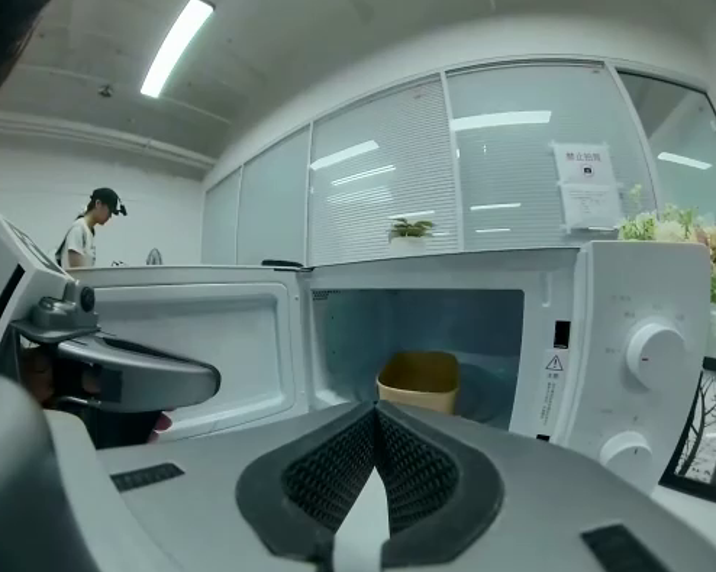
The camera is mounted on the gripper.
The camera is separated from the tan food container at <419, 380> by 14.2 in.
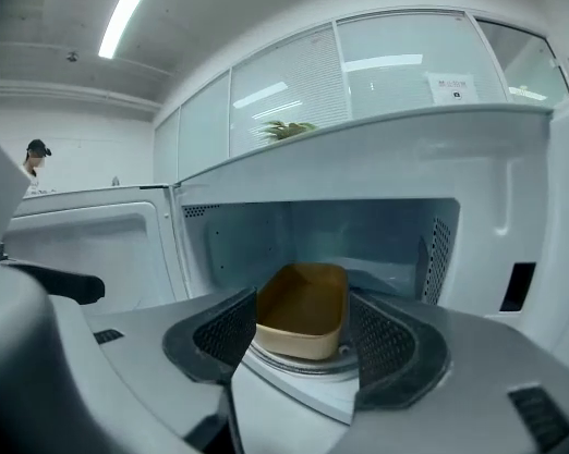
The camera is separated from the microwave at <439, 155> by 1.5 in.
